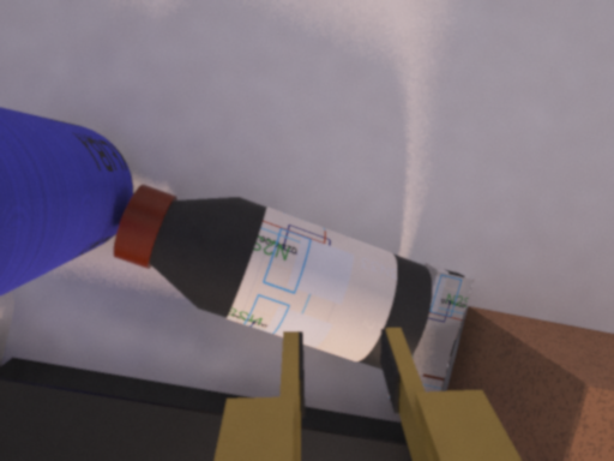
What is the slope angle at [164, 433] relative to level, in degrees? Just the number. 0
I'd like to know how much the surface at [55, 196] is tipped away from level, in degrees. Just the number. 90
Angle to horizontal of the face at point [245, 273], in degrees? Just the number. 2
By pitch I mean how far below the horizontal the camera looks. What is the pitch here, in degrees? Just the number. 81
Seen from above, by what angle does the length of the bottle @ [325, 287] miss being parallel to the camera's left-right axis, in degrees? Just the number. 21
